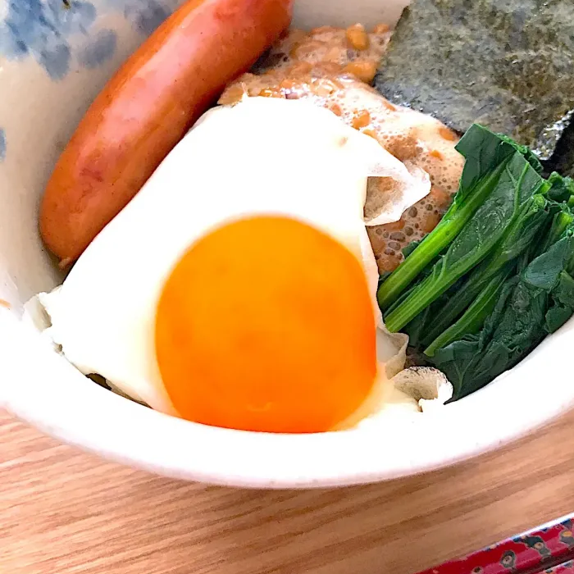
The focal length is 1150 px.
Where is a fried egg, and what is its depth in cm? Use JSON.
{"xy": [245, 276], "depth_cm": 22.1}
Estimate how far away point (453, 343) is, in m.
0.233
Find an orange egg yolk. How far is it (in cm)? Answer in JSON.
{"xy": [266, 330], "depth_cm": 21.8}
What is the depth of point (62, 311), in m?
0.226
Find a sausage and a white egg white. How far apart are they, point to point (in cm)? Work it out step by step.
Sausage: at (159, 101), depth ≈ 24.9 cm
White egg white: at (209, 200), depth ≈ 23.2 cm
Difference in the image plane ≈ 2.6 cm
Depth difference = 24.9 - 23.2 = 1.7 cm
Straight-line distance = √(difference in the image plane² + depth difference²) = √(2.6² + 1.7²) = 3.1 cm
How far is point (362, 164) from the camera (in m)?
0.243
